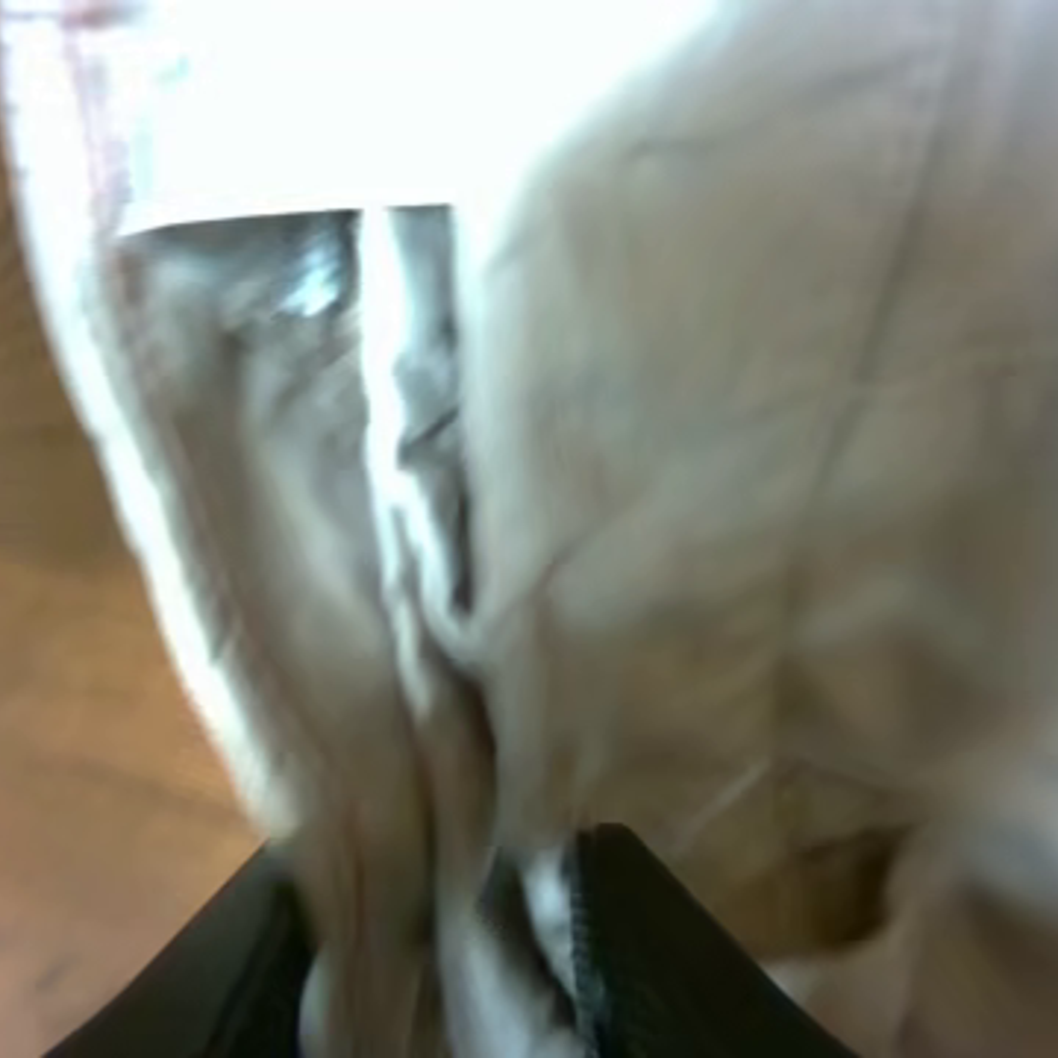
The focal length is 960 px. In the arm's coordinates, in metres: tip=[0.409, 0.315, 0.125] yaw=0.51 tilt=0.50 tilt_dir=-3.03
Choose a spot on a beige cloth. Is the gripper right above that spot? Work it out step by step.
Beige cloth: at (762, 498)
Spot straight below the gripper: (713, 572)
Offset right in the image ~ 0.009 m
Offset up in the image ~ 0.016 m
Image right, in the arm's axes = (cos(yaw), sin(yaw)) = (cos(0.51), sin(0.51)) = (0.873, 0.488)
Image up, in the arm's axes = (-sin(yaw), cos(yaw)) = (-0.488, 0.873)
Move = offset right * image right + offset up * image up = 0.009 * (0.873, 0.488) + 0.016 * (-0.488, 0.873) = (0.000, 0.018) m
Goal = tip + move = (0.409, 0.315) + (0.000, 0.018) = (0.409, 0.333) m
Distance to move = sqrt(0.000**2 + 0.018**2) = 0.018 m
Lined up (within 0.02 m)? 0.018 < 0.02, so yes
